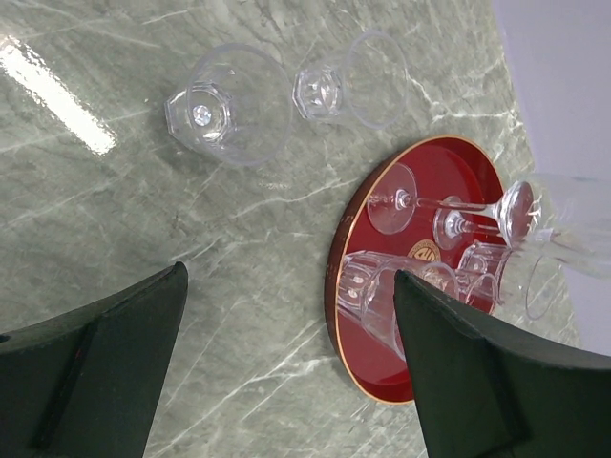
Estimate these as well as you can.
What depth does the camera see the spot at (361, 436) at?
Roughly 426 millimeters.
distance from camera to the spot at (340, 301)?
It's 335 millimeters away.
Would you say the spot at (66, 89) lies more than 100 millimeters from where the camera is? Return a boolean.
true
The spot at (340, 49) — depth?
Looks like 318 millimeters.
